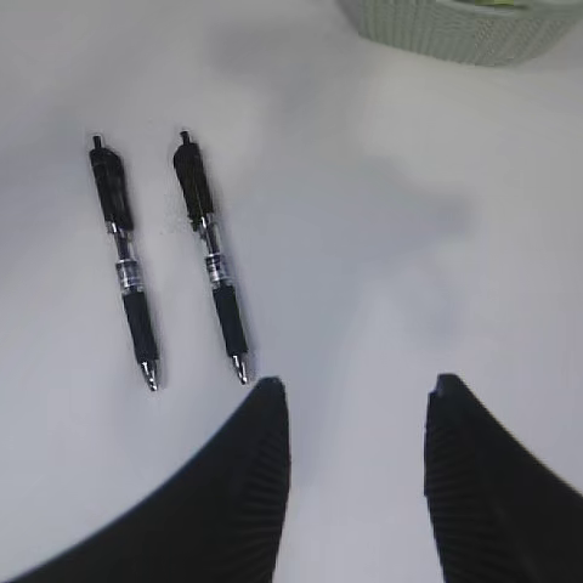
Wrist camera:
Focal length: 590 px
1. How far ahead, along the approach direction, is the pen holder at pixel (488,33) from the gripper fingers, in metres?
0.228
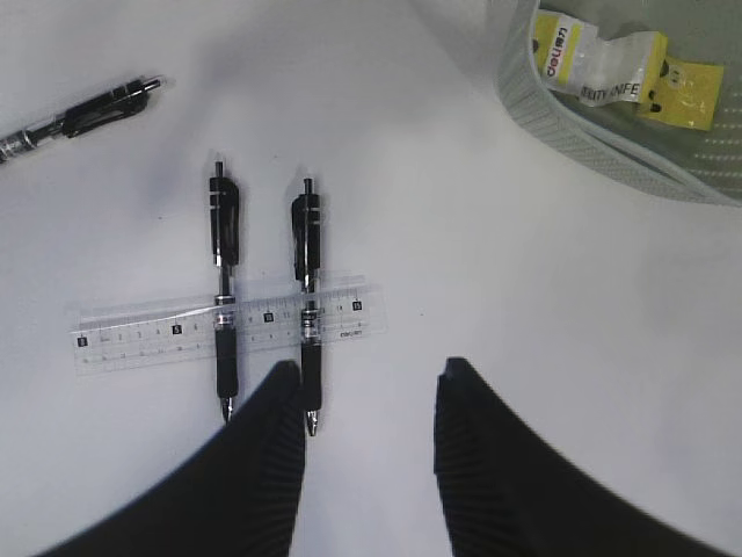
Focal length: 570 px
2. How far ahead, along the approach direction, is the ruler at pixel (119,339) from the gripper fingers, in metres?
0.175
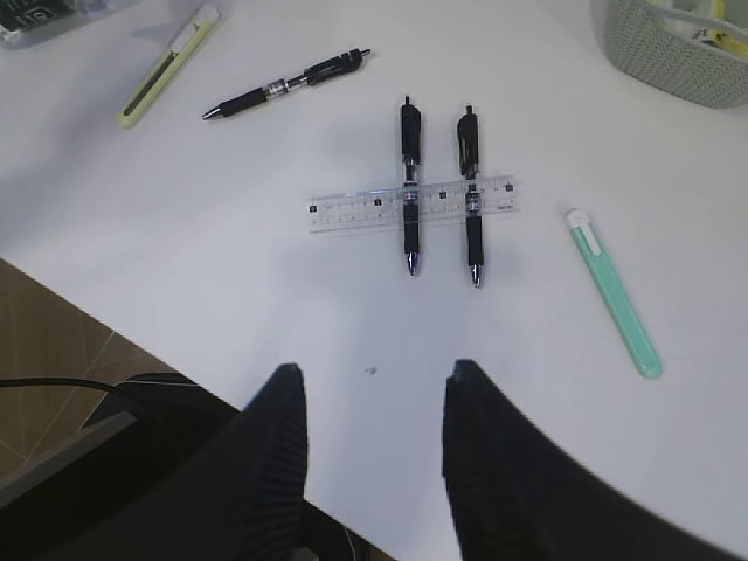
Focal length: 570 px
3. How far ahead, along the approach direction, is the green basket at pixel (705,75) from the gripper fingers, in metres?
0.321
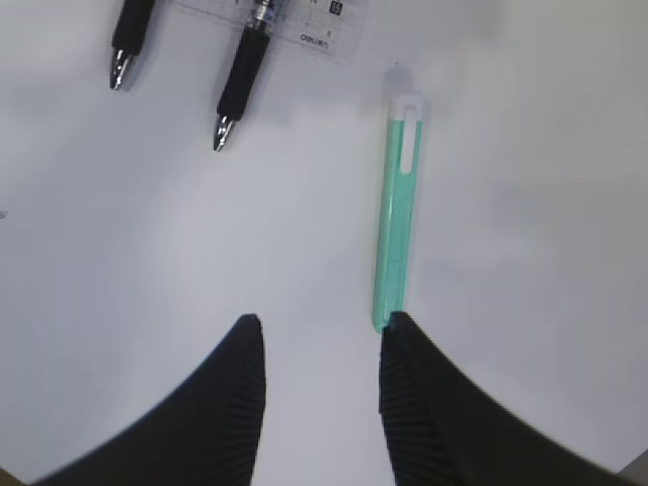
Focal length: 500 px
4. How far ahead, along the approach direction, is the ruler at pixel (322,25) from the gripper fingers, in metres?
0.137
